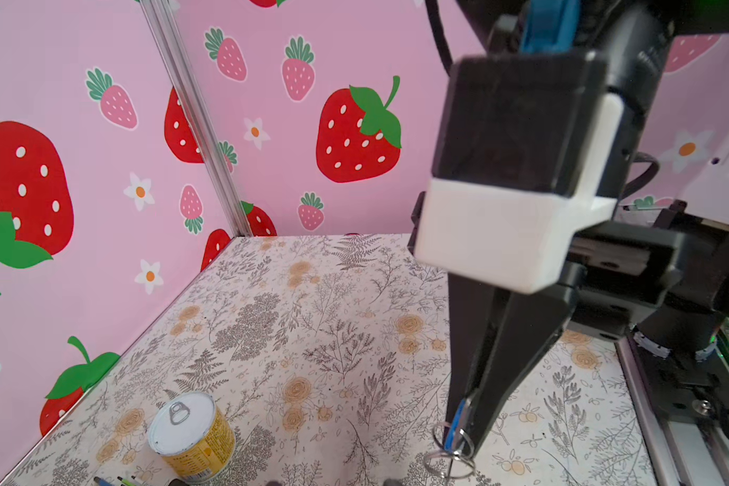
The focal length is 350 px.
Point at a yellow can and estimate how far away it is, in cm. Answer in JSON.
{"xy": [189, 430], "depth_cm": 37.8}
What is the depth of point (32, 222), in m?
0.51
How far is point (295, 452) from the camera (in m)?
0.40
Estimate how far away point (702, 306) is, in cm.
33.4
